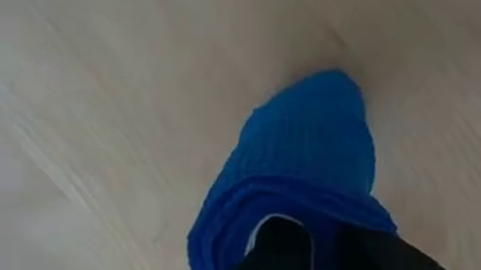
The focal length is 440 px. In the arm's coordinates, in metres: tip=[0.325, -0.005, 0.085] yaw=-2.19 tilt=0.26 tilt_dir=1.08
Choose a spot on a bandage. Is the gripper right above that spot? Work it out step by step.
Bandage: pixel (289, 198)
Where the gripper would land: (359, 128)
Error right in the image ≈ -0.005 m
Error up in the image ≈ 0.016 m, ignoring height (the point only appears below the landing spot because of the viewpoint)
Image right, in the arm's axes = (cos(yaw), sin(yaw)) = (cos(-2.19), sin(-2.19)) = (-0.580, -0.814)
Image up, in the arm's axes = (-sin(yaw), cos(yaw)) = (0.814, -0.580)
Move = error right × image right + error up × image up = -0.005 × (-0.580, -0.814) + 0.016 × (0.814, -0.580) = (0.016, -0.005) m
Target = tip + move = (0.325, -0.005) + (0.016, -0.005) = (0.341, -0.010) m
Distance to move = √(0.016² + (-0.005)²) = 0.017 m
Lined up (within 0.02 m)? 0.017 < 0.02, so yes
